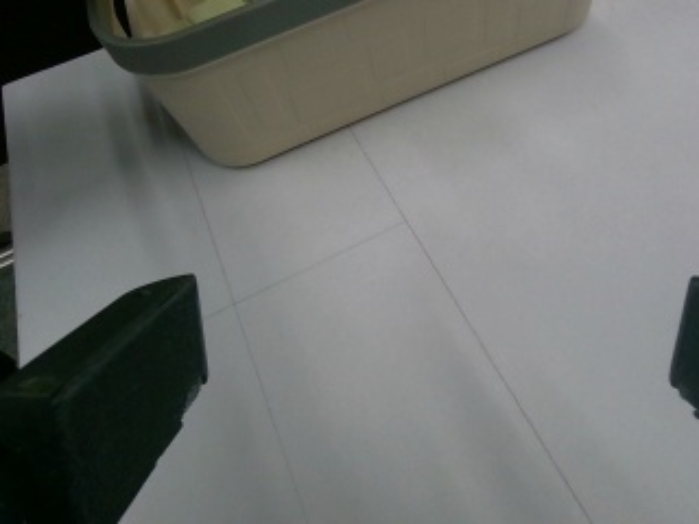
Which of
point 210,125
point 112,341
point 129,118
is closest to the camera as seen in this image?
point 112,341

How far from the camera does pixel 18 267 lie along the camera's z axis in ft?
0.896

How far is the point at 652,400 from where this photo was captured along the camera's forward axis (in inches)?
6.70

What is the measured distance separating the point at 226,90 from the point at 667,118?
8.58 inches

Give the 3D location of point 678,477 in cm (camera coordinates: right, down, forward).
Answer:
(11.6, 7.6, 15.7)

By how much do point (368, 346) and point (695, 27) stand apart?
260mm

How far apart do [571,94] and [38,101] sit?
345 millimetres

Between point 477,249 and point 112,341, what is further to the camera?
point 477,249

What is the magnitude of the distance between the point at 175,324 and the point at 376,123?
0.209 metres

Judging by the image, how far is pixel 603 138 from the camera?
231mm

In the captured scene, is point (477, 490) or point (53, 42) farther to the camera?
point (53, 42)

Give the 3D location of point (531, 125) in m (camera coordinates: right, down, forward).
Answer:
(0.097, -0.072, 0.243)

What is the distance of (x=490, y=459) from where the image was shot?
0.174 m

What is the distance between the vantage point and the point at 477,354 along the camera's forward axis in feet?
0.635

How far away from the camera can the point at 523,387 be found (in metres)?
0.183

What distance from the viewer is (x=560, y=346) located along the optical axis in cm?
18.7

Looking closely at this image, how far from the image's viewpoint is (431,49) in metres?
0.239

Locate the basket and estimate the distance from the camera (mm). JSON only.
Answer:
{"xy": [346, 75], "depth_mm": 235}
